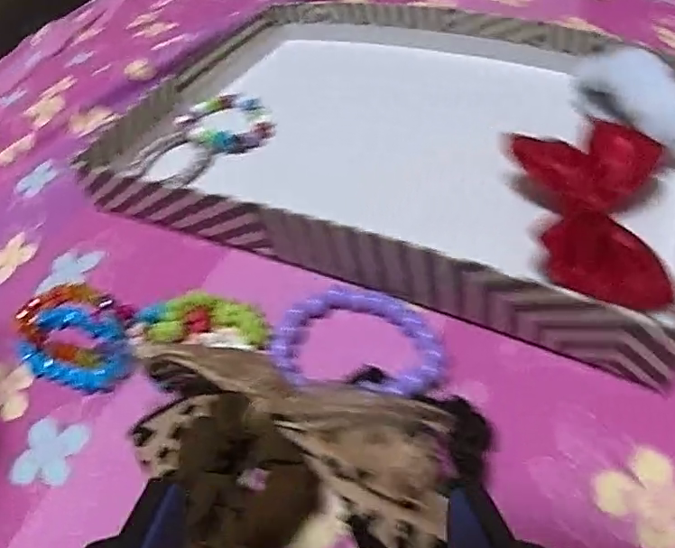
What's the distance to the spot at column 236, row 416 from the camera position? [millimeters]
Roughly 178 millimeters from the viewpoint.
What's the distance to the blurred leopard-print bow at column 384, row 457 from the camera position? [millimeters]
Roughly 145 millimeters from the viewpoint.
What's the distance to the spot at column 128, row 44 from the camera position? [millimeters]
Roughly 544 millimeters from the viewpoint.
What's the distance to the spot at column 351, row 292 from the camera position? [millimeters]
Roughly 233 millimeters from the viewpoint.
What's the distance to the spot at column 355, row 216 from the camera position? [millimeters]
Roughly 274 millimeters from the viewpoint.
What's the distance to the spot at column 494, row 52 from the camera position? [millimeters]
Roughly 355 millimeters from the viewpoint.
